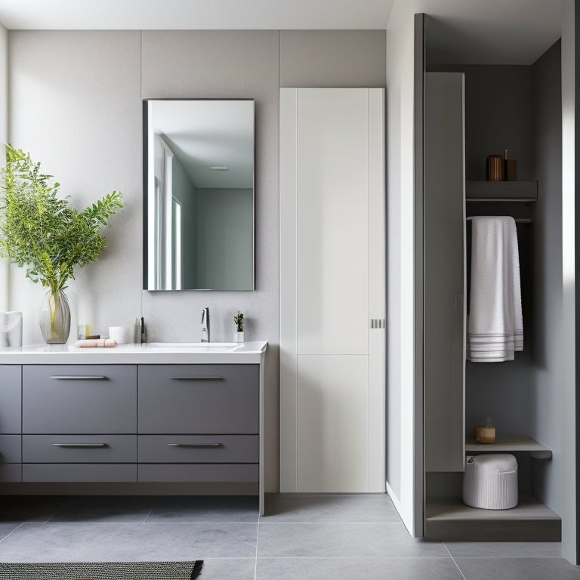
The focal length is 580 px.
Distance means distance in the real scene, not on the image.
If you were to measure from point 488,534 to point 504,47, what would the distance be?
2.41 m

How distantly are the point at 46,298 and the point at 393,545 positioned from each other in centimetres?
222

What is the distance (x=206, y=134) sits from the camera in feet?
11.1

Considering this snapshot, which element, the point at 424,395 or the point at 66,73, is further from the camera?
the point at 66,73

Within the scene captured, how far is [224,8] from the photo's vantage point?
314 centimetres

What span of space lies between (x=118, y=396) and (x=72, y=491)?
0.72 metres

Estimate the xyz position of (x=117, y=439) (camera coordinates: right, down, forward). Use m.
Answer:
(-0.85, 0.74, 2.88)

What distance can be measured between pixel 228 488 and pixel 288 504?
0.35 metres

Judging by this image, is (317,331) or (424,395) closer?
(424,395)

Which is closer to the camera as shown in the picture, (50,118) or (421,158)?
(421,158)

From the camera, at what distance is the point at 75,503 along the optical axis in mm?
3182

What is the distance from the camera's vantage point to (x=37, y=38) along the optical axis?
3.39 meters

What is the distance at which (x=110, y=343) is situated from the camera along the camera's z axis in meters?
3.09

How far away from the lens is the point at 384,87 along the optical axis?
11.1ft

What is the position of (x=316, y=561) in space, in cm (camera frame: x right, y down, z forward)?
(11, 116, 249)

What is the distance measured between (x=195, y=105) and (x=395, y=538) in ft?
8.31

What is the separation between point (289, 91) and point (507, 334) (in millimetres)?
1791

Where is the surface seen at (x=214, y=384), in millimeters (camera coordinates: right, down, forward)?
(-376, 469, 2889)

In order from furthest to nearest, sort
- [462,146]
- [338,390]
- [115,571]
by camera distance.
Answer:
[338,390] > [462,146] > [115,571]

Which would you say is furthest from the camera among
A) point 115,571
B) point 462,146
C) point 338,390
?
point 338,390

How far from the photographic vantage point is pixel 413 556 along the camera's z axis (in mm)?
2531

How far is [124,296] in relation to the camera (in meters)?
3.40

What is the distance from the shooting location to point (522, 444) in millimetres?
3061
